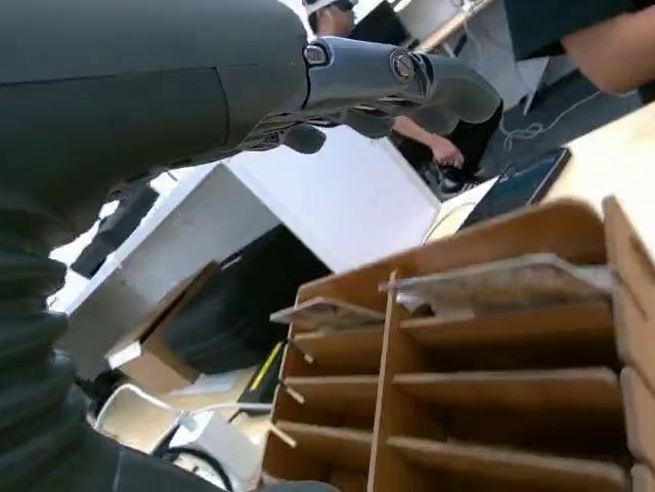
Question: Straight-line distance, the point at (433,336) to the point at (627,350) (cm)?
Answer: 8.4

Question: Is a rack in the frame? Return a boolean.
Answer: true

